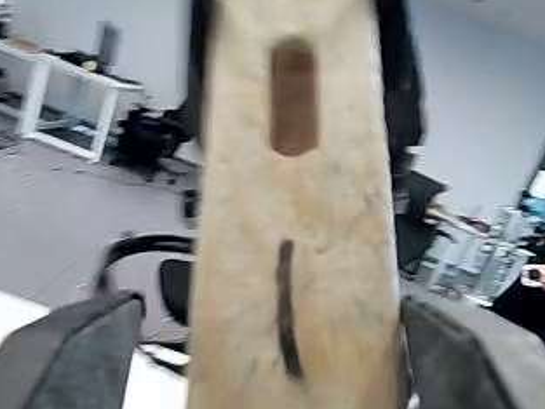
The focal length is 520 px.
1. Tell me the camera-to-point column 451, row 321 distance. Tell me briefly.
7.5 cm, roughly.
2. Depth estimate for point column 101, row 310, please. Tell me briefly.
About 7.8 cm from the camera.
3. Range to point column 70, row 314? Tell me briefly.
The depth is 7.6 cm.
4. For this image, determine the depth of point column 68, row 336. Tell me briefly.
About 6.9 cm from the camera.
